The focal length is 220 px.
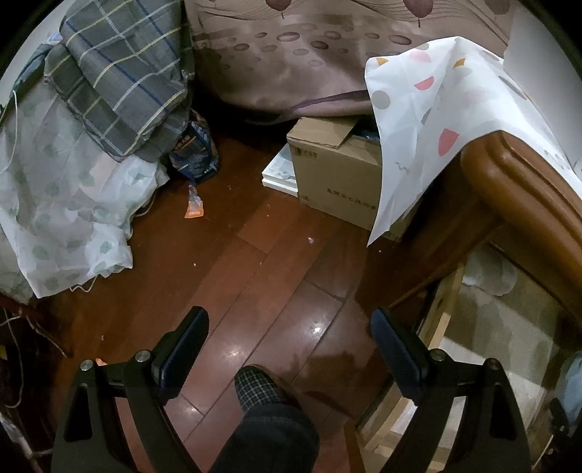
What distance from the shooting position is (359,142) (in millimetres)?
401

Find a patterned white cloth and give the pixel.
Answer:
(429, 120)

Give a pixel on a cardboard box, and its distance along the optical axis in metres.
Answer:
(335, 175), 0.441 metres

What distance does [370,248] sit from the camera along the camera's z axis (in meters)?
0.543

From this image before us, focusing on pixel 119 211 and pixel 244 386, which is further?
pixel 119 211

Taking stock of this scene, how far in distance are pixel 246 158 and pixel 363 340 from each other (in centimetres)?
68.0

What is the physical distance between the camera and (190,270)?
587 mm

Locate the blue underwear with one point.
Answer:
(573,386)

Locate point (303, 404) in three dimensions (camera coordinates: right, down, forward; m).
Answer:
(0.032, 0.351, 0.411)

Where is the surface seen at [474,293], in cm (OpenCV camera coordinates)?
(24.1, 6.1, 21.5)

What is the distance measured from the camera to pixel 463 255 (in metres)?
0.142

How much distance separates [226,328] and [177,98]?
618 millimetres

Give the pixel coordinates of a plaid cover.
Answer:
[120, 73]

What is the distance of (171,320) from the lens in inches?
20.94

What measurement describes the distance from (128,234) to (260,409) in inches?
28.61

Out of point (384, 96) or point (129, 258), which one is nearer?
point (384, 96)

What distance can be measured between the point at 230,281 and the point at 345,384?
376mm

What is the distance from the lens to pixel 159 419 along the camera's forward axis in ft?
0.130

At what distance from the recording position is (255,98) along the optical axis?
1.690 feet

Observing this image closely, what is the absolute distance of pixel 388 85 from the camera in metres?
0.253

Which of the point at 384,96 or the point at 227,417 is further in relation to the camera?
the point at 227,417
